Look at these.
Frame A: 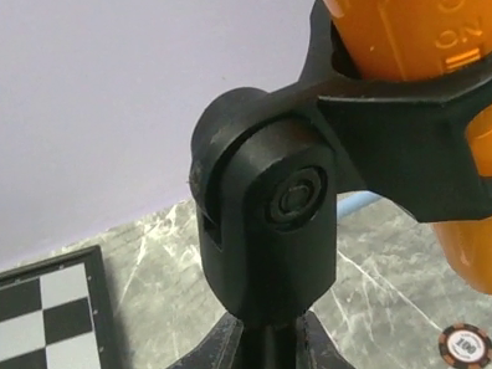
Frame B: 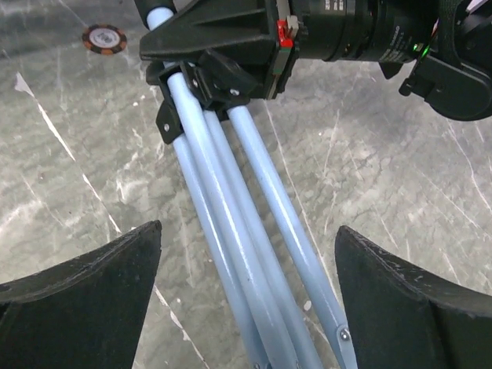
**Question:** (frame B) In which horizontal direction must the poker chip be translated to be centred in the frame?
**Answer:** right

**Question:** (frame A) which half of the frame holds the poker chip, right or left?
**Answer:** right

